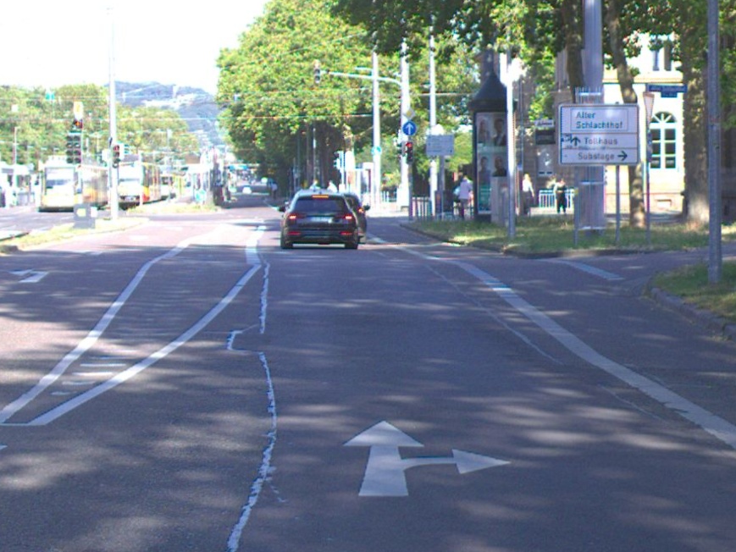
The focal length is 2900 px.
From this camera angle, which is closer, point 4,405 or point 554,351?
point 4,405

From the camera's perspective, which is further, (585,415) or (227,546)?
(585,415)

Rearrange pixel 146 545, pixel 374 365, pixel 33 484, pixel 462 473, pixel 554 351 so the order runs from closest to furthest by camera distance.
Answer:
pixel 146 545 < pixel 33 484 < pixel 462 473 < pixel 374 365 < pixel 554 351

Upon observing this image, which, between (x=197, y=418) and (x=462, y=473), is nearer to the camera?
(x=462, y=473)

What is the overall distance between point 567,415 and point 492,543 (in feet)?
25.2

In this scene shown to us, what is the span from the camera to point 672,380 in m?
24.8

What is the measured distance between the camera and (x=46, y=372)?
24168 millimetres

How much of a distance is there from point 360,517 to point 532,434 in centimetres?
498

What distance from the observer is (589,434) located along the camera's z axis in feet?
61.7

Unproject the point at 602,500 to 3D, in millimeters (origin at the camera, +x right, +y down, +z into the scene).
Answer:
(1188, 1134, 14713)

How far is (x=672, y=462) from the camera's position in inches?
664

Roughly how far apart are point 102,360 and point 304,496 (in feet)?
36.0

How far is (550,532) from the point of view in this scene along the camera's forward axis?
13.2 m

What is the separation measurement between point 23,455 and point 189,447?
1.21 metres

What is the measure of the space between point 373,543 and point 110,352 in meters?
14.3

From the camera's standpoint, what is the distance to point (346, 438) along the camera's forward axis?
59.3 feet

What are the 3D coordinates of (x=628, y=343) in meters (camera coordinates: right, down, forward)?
(2.72, 0.70, 30.37)

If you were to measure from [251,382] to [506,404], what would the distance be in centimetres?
306

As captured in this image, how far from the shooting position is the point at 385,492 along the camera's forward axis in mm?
14826

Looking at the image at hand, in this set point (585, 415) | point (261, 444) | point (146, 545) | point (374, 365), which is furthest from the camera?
point (374, 365)

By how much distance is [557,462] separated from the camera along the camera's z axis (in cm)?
1663

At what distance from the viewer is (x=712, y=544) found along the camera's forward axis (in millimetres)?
12899

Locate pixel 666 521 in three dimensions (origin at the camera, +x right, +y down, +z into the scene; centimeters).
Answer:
(141, 115, 1368)
